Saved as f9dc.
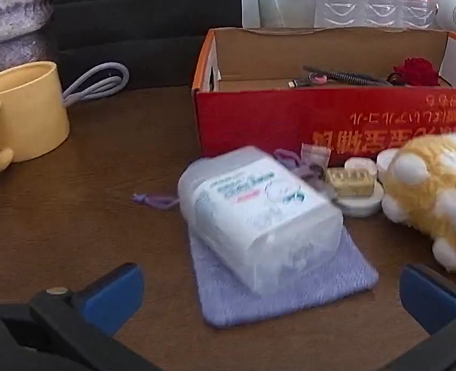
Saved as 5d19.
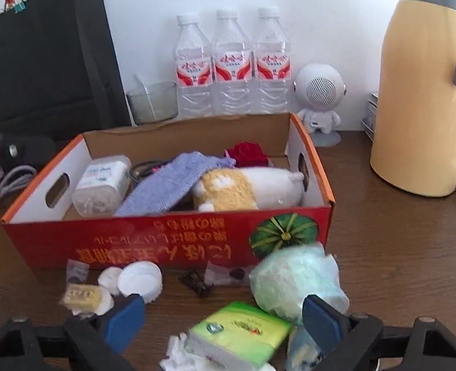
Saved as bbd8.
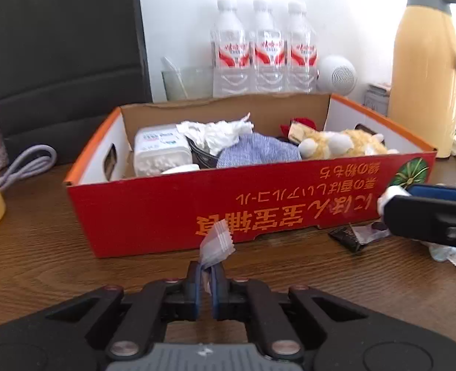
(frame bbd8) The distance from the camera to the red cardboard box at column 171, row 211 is 18.9 cm.
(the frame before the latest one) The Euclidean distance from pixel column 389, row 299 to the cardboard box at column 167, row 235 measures 20.4 cm.
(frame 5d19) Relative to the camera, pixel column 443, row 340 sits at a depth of 6.4 cm.
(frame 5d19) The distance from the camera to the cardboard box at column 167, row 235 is 25.5 cm.
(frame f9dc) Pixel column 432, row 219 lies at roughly 21.5 cm from the camera.
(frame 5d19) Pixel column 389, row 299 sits 22.9 cm from the camera.
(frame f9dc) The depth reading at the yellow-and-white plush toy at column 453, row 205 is 20.1 cm.
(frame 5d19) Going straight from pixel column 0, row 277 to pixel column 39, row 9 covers 39.4 cm.
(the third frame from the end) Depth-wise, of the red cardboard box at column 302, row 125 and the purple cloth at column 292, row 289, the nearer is the purple cloth.
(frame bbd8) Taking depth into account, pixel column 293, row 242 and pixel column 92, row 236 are 16.1 cm apart.
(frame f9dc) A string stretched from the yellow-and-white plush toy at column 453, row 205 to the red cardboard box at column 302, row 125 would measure 13.7 cm.
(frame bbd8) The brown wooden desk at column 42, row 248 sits 21.2 cm from the camera.
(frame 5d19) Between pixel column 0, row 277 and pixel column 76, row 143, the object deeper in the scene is pixel column 76, row 143.
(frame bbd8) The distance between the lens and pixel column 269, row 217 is 21.0 cm.
